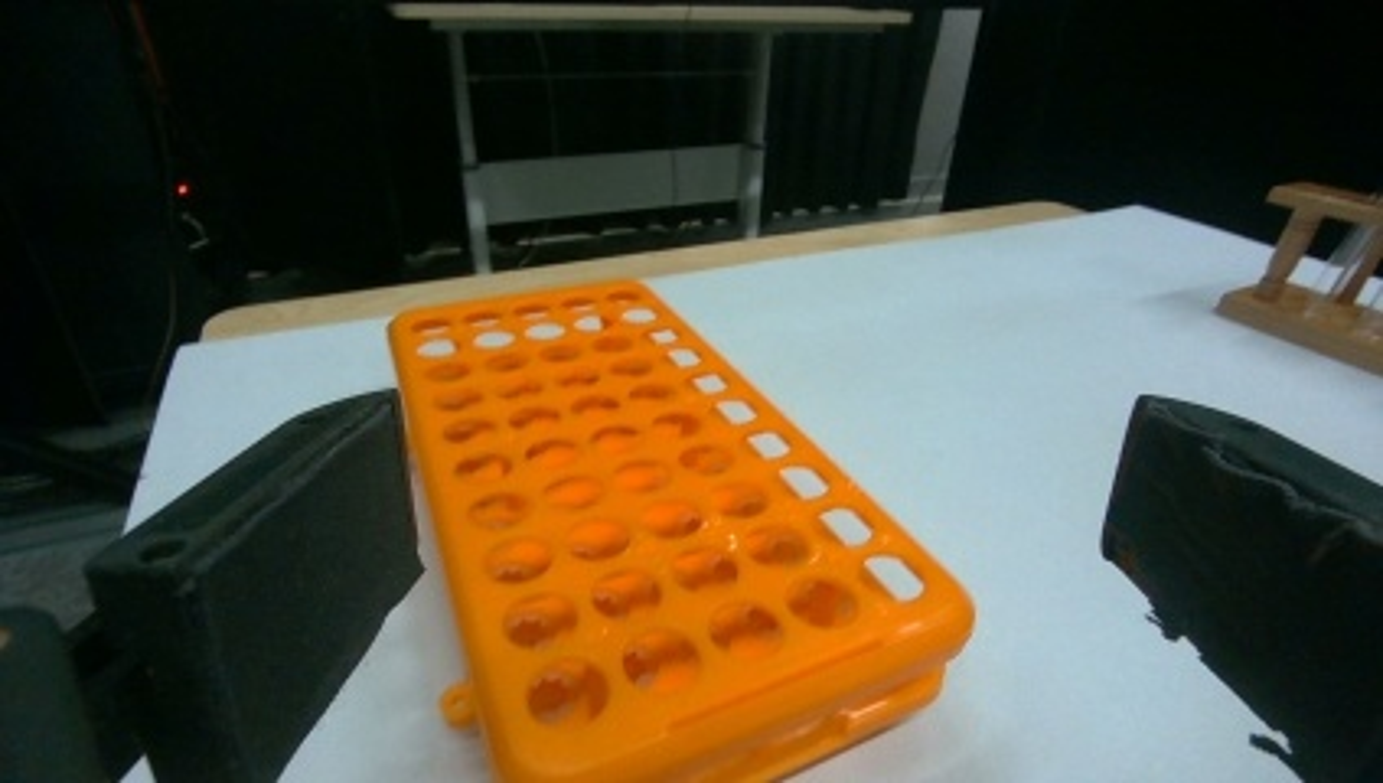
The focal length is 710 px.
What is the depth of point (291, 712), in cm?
6.5
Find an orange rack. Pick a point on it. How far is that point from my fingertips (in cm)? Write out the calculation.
Where the fingertips would meet: pixel (752, 440), depth: about 11.4 cm
Orange rack: pixel (712, 621), depth: about 17.8 cm
Ahead = object depth - fingertip depth = 17.8 - 11.4 = 6.4 cm
Right of the fingertips: about -0.4 cm
Down from the fingertips: about 5.0 cm
Straight-line distance = sqrt(ahead^2 + right^2 + down^2) = sqrt(6.4^2 + (-0.4)^2 + 5.0^2) = 8.1 cm
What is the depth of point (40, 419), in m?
1.14
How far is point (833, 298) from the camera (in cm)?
47.5
